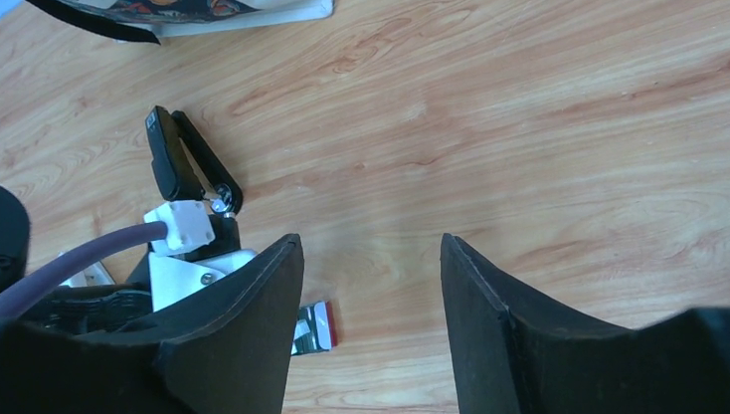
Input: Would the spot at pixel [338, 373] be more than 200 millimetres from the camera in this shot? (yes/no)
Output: yes
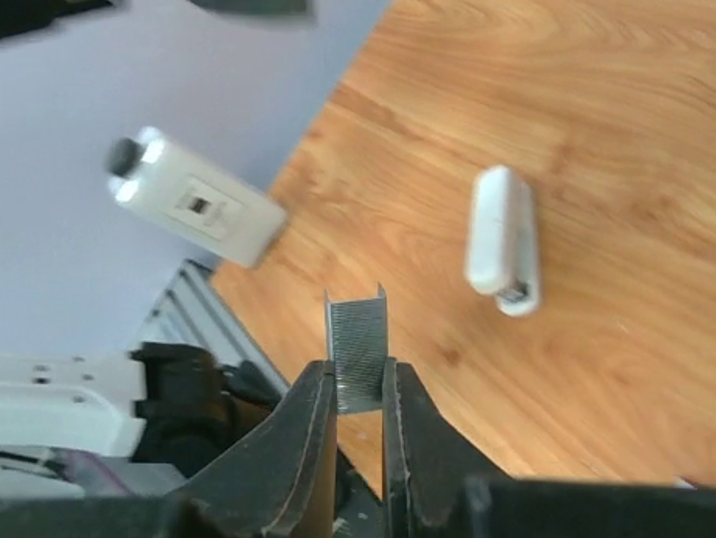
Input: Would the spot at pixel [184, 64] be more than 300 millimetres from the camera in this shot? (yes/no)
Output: yes
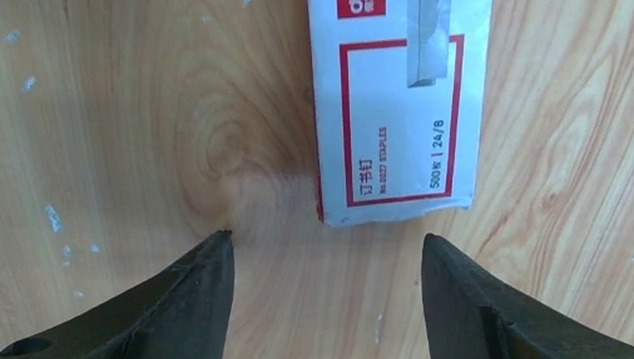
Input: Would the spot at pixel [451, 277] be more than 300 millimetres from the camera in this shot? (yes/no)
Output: no
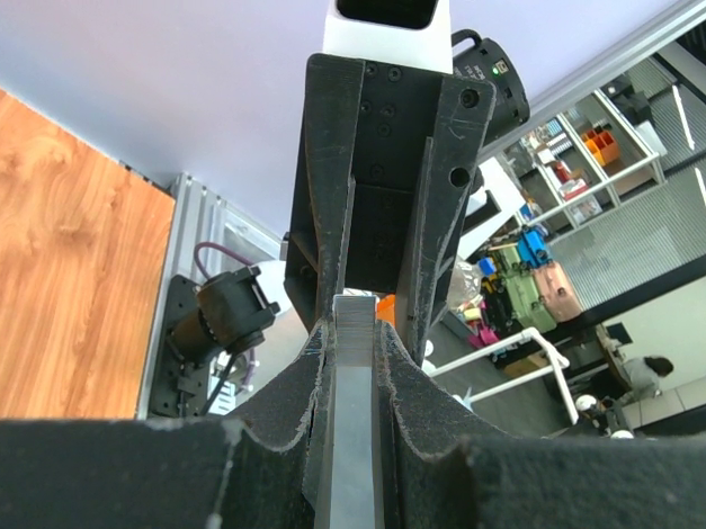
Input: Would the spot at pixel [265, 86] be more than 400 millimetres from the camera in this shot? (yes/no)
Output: yes
